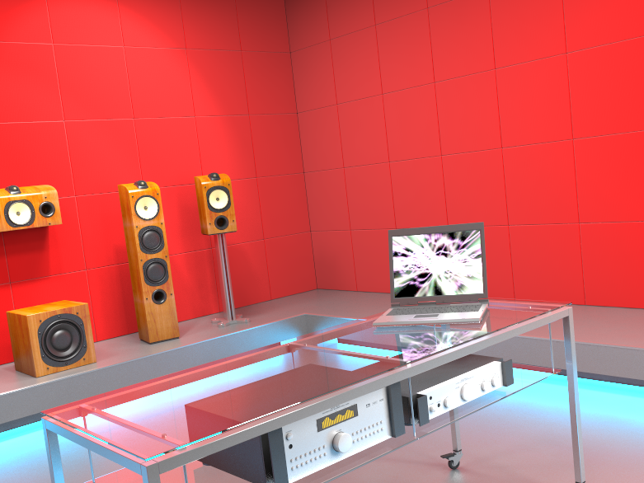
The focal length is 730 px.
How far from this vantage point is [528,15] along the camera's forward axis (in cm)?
443

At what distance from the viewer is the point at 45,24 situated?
4798mm

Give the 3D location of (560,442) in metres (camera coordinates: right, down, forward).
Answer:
(0.98, 0.83, 2.99)

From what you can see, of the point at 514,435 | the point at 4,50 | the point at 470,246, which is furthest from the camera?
the point at 4,50

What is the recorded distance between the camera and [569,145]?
4.34 meters

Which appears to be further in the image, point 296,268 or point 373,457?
point 296,268

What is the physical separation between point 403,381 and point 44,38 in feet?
12.4

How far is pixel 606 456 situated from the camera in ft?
9.19

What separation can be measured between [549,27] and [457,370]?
9.45 ft

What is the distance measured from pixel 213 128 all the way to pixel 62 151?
120 cm

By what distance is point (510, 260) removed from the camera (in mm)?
4763

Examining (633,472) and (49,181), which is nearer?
(633,472)

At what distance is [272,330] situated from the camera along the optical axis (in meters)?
4.99

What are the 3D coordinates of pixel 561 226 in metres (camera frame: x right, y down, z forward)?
(1.46, -0.09, 4.45)

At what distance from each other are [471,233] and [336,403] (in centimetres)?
102

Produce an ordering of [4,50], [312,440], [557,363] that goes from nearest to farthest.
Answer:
[312,440], [557,363], [4,50]

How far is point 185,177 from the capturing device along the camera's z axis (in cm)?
546

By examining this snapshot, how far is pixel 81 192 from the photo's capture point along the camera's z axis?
194 inches

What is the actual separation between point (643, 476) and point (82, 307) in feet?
10.2

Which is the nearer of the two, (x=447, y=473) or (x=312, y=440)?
(x=312, y=440)

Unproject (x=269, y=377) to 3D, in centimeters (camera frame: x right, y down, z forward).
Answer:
(-14, 35, 188)

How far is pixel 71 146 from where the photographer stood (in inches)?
193

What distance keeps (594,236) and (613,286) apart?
0.31 meters
